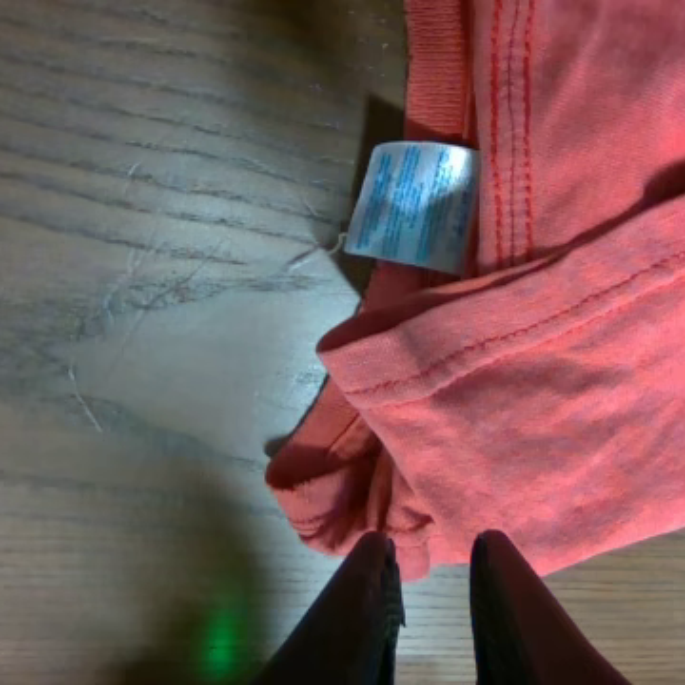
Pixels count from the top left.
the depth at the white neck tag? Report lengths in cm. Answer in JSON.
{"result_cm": 14.8}
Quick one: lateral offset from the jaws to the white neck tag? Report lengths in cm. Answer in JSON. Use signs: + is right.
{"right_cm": -0.4}
